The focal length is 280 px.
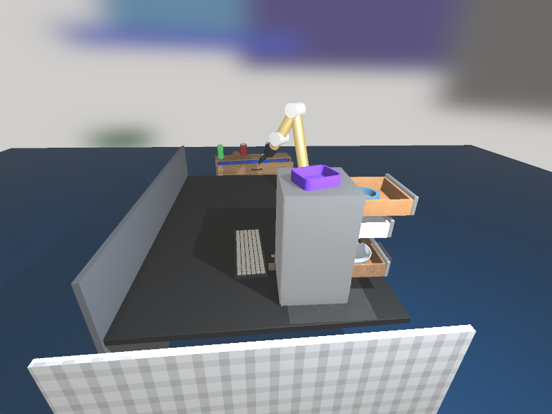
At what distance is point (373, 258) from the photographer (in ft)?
3.450

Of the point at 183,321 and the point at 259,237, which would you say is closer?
the point at 183,321

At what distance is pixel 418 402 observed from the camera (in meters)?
0.808

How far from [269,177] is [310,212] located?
135.4 centimetres

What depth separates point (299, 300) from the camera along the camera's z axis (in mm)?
977

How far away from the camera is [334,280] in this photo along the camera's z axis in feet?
3.110

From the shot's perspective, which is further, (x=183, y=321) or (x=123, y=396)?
(x=183, y=321)

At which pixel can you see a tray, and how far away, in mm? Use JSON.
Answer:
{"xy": [313, 174], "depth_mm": 949}

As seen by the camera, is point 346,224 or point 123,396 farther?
point 346,224

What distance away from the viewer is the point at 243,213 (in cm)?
160.8

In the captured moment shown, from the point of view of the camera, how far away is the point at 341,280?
0.950 meters

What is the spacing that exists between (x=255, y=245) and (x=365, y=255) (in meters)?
0.491

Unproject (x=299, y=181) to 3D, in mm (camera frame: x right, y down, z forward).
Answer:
(71, -77, 858)

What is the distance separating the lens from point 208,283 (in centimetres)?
108.2

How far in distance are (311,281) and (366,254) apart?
0.264 metres

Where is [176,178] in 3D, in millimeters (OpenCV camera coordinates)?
(-641, -184, 1794)

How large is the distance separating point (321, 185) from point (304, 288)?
360 millimetres

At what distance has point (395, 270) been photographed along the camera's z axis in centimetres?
214.6
